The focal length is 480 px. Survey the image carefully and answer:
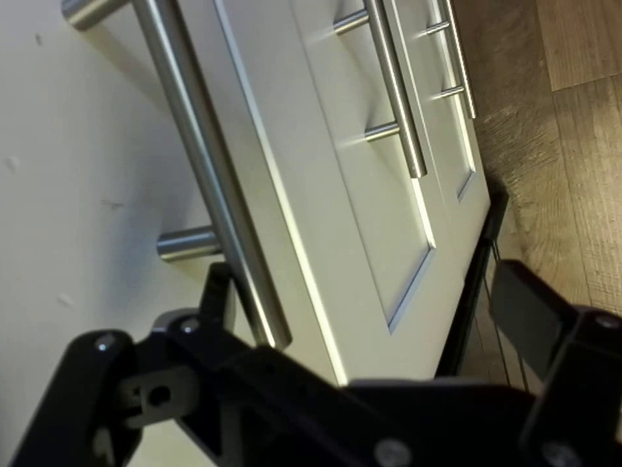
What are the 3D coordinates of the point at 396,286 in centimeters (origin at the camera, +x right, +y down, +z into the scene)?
(6.0, 3.8, 34.3)

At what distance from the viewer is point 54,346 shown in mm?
117

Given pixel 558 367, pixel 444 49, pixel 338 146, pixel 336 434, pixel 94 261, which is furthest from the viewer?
pixel 444 49

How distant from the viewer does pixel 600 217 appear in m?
0.825

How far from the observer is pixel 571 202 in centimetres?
83.6

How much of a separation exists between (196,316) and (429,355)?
285 millimetres

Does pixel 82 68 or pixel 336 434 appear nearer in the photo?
pixel 336 434

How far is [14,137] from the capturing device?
0.384 ft

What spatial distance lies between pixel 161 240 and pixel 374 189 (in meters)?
0.213

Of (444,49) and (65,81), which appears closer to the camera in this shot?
(65,81)

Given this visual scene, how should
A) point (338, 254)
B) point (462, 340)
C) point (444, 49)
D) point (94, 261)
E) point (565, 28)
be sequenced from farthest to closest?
point (565, 28) > point (444, 49) > point (462, 340) > point (338, 254) > point (94, 261)

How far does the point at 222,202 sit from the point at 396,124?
0.256 metres

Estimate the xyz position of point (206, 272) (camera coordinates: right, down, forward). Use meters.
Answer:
(-0.038, 0.014, 0.171)

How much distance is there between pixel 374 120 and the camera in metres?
0.373

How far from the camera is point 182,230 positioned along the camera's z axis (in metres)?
0.155

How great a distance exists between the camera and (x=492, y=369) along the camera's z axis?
0.507 meters

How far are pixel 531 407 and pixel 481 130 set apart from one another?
0.834 metres

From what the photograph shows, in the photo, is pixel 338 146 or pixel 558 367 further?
pixel 338 146

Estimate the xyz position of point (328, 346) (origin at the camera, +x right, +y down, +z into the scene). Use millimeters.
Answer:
(8, 57, 242)

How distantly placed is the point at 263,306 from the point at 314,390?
6.0cm

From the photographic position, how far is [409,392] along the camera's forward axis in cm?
9.6

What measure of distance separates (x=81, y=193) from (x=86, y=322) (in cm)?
3.6

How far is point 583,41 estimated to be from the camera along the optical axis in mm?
753
